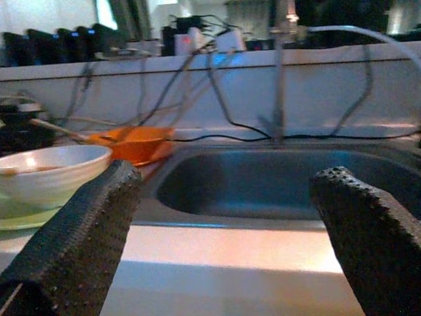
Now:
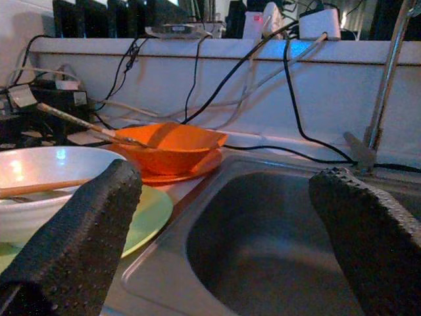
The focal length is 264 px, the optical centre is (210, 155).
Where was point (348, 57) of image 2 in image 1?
[253, 63]
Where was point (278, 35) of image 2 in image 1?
[203, 50]
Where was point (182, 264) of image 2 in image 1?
[153, 202]
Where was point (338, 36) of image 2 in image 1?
[242, 49]
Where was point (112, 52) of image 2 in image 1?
[69, 75]
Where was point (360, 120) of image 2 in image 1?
[269, 106]
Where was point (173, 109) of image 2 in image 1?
[129, 116]
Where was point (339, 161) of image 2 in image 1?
[262, 138]
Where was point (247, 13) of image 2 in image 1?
[176, 35]
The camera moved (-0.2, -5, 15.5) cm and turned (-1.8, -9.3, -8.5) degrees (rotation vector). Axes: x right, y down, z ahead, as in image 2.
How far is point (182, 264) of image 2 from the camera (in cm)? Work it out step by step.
Match in image 1: (153, 202)
Lens distortion: small
Without the rotation = (153, 202) rotated by (1.8, 9.3, 8.5) degrees = (191, 187)
Shift in y = 187 - 264 = -77 px
Pixels from centre = 187 - 155 = 32 px
Depth = (focal length * move down - pixels from centre * move ahead) / shift = (264 * (-5) - 32 * 15.5) / (-77) = (-1320 - 496) / (-77) = -1816 / (-77) = 23.6 cm
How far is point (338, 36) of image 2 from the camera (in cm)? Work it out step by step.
Match in image 1: (242, 49)
Lens distortion: small
Without the rotation = (242, 49) rotated by (1.8, 9.3, 8.5) degrees = (304, 44)
Shift in x = 304 - 338 = -34 px
Pixels from centre = 304 - 210 = 94 px
Depth = (focal length * move right - pixels from centre * move ahead) / shift = (264 * (-0.2) - 94 * 15.5) / (-34) = (-52.8 - 1457) / (-34) = -1509.8 / (-34) = 44.4 cm
